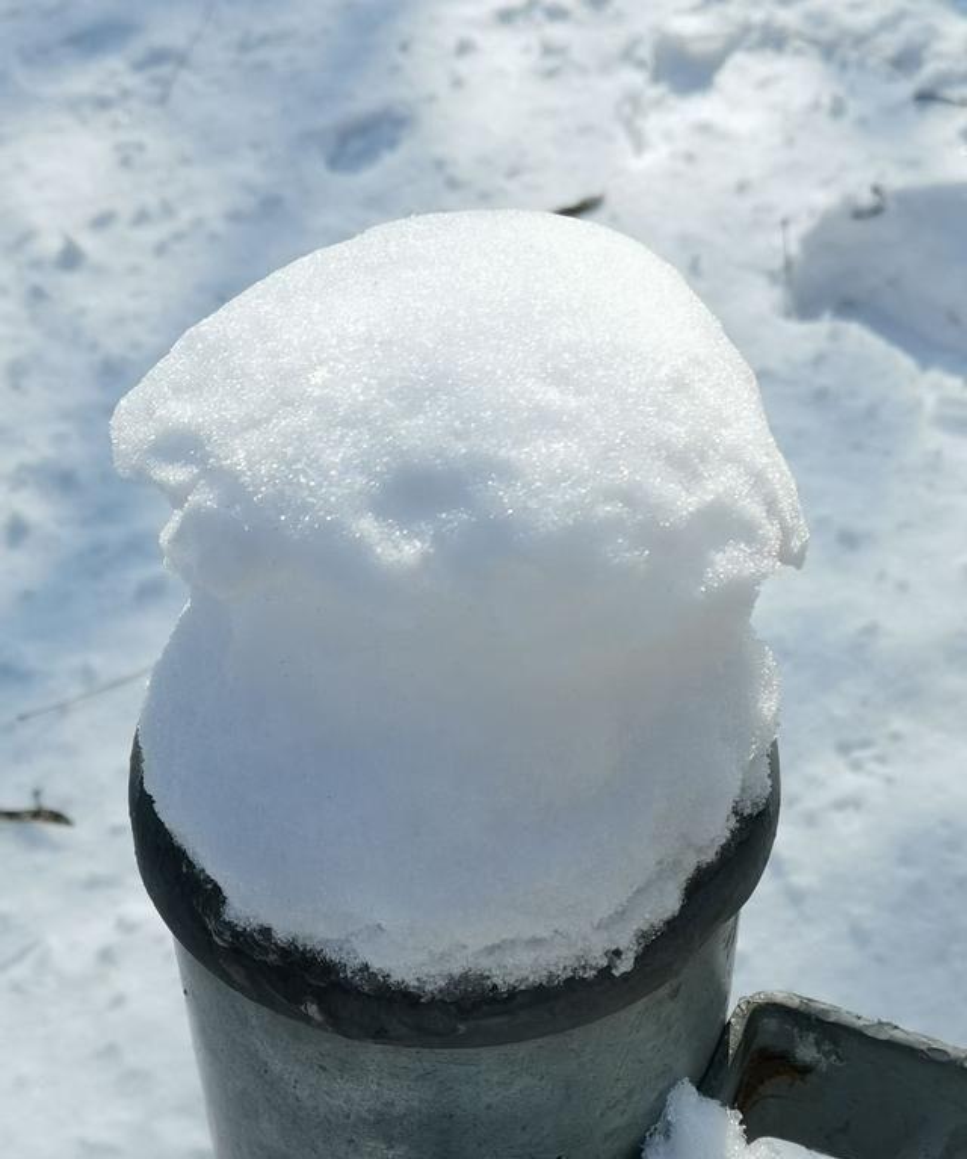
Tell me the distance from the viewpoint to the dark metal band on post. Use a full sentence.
The distance between the camera and the dark metal band on post comes out to 26.2cm.
